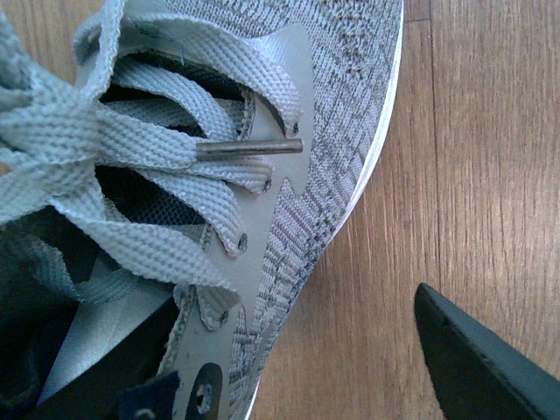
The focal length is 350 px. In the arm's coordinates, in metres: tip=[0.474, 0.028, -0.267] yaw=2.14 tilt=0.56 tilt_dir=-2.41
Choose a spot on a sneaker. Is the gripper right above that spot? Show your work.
Sneaker: at (179, 185)
Where the gripper would land: (307, 291)
Error right in the image ≈ -0.023 m
Error up in the image ≈ 0.027 m
Image right, in the arm's axes = (cos(yaw), sin(yaw)) = (cos(2.14), sin(2.14)) = (-0.539, 0.842)
Image up, in the arm's axes = (-sin(yaw), cos(yaw)) = (-0.842, -0.539)
Move = error right × image right + error up × image up = -0.023 × (-0.539, 0.842) + 0.027 × (-0.842, -0.539) = (-0.010, -0.034) m
Goal = tip + move = (0.474, 0.028) + (-0.010, -0.034) = (0.464, -0.006) m
Length of the move = √((-0.010)² + (-0.034)²) = 0.035 m
Lined up (within 0.02 m)? 0.035 ≥ 0.02, so no
